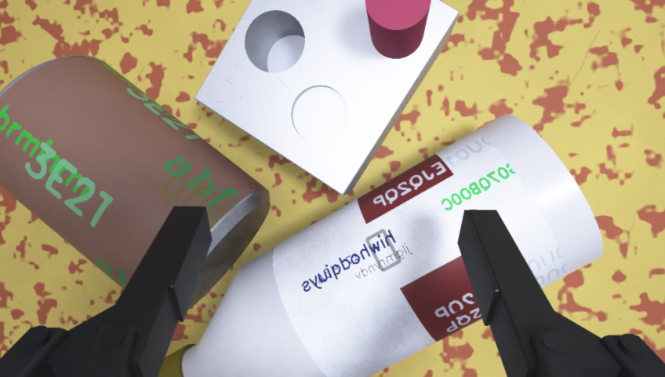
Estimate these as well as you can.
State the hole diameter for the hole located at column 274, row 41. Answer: 2.7 centimeters.
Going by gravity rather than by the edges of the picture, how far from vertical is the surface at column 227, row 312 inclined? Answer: 39 degrees.
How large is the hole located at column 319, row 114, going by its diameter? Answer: 2.5 centimeters.
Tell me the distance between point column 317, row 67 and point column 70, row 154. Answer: 10.6 centimeters.
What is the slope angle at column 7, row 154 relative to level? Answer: 16 degrees.
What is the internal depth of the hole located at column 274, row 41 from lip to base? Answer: 3.6 centimeters.
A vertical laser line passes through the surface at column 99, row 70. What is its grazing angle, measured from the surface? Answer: 15 degrees.
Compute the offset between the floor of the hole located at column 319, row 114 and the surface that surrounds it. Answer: 0.4 centimeters.
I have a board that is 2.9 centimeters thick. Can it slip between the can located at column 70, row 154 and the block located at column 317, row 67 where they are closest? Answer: No.
